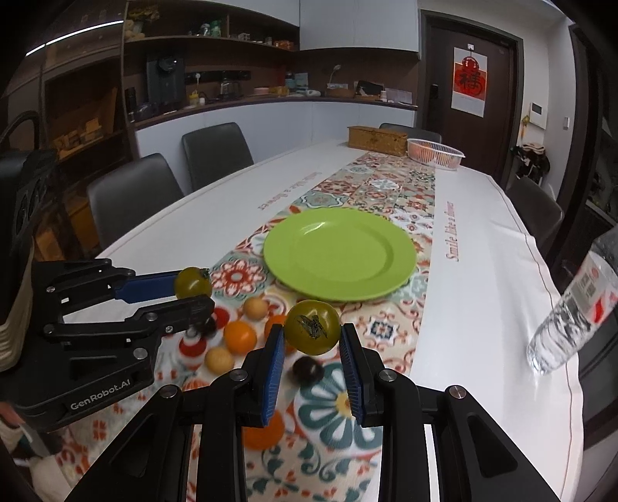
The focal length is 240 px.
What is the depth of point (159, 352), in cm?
21.4
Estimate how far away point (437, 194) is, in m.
0.565
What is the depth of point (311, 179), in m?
0.605
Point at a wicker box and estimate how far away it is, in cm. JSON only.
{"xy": [389, 141], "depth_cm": 87.0}
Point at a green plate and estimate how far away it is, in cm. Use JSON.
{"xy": [329, 253], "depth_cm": 34.3}
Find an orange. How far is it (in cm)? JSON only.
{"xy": [239, 335], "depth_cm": 21.2}
